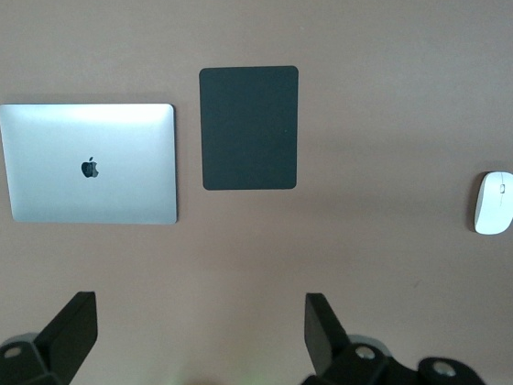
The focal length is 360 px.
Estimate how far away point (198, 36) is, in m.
0.577
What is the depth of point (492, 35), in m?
0.565
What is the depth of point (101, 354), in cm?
70.8
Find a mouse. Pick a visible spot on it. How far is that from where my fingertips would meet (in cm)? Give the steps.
Where the fingertips would meet: pixel (200, 311), depth ~ 16.4 cm
Mouse: pixel (494, 201), depth ~ 59.7 cm
Forward = object depth - fingertip depth = 59.7 - 16.4 = 43.3 cm
Right of the fingertips ~ 47.1 cm
Down from the fingertips ~ -2.2 cm
Total distance = sqrt(forward**2 + right**2 + down**2) = sqrt(43.3**2 + 47.1**2 + (-2.2)**2) = 64.0 cm
